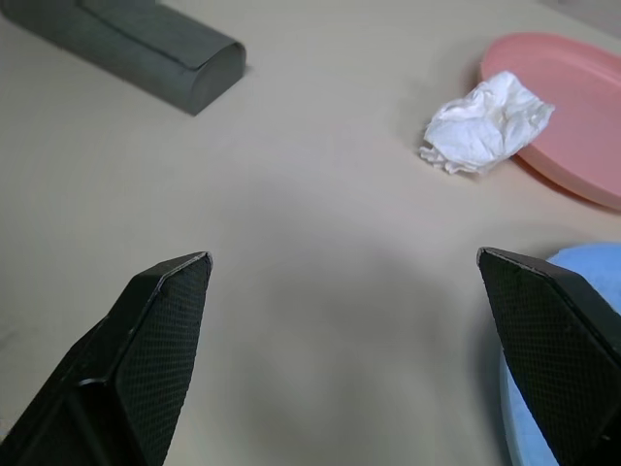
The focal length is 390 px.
Prompt: Seen from the camera, does the salmon pink plate seen at (572, 75) appear farther or closer than the white tissue?
Response: farther

Prompt: Hey, quick question: would the white tissue be too wide for the gripper if the fingers open to 2.9 centimetres? Answer yes or no.
Response: yes

Prompt: Which lateral direction should the salmon pink plate seen at (572, 75) be displaced in so that it is horizontally centred in the frame, the camera remaining stationary?
Response: left

